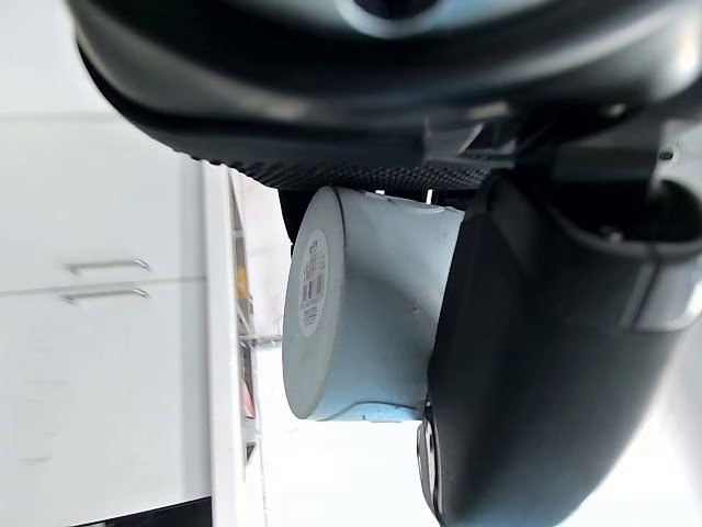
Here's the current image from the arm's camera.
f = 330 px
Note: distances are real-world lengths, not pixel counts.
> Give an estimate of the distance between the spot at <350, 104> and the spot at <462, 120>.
Around 0.016 metres, point to point.
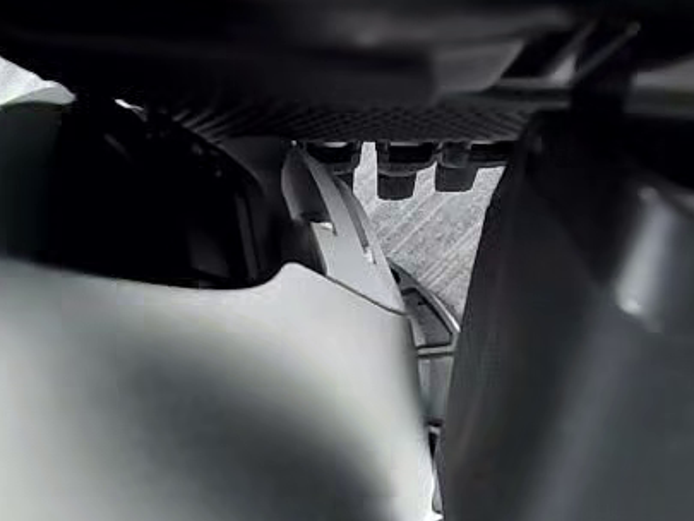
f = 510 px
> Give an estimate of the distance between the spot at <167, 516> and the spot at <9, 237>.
Around 0.050 metres, point to point.
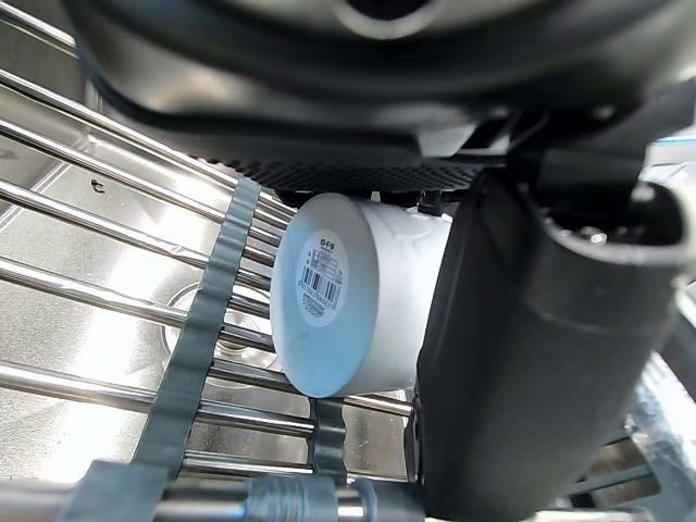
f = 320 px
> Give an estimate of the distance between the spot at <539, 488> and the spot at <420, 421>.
Around 0.025 metres, point to point.
